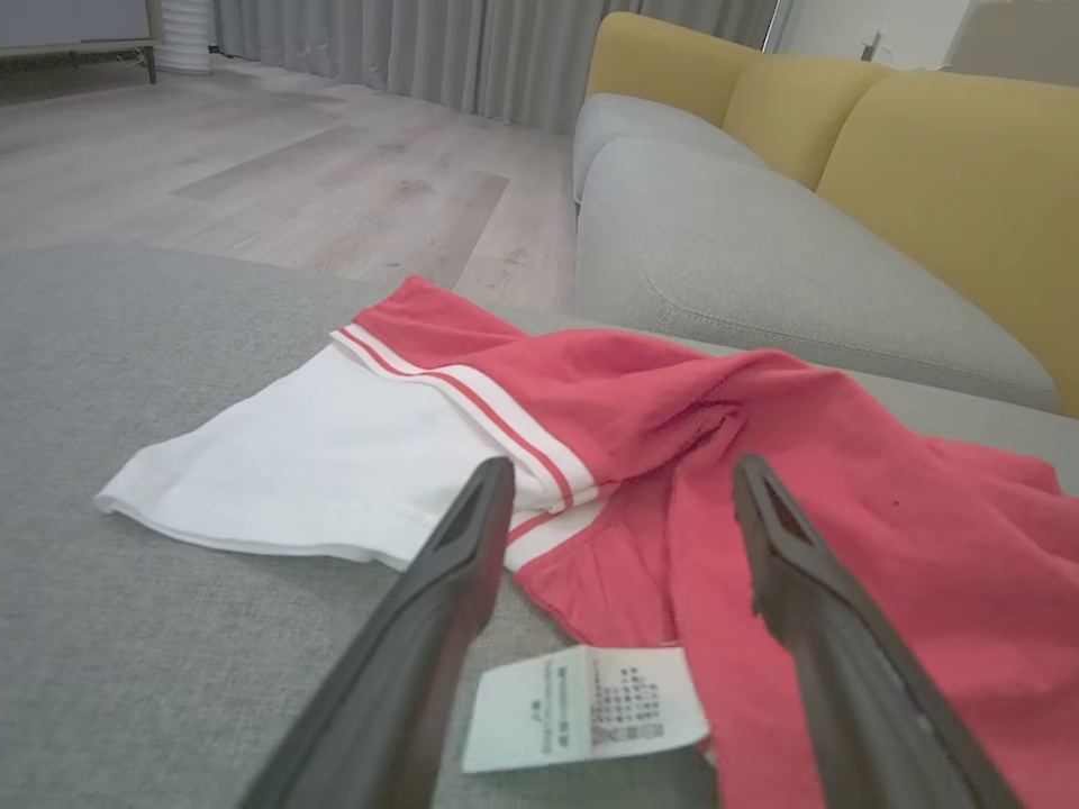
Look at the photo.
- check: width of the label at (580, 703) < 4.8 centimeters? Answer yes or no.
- yes
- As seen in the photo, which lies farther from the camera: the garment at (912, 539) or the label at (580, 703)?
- the garment
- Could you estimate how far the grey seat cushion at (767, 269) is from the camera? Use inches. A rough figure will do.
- 25 inches
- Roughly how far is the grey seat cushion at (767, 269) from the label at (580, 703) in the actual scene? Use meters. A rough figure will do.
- 0.59 meters
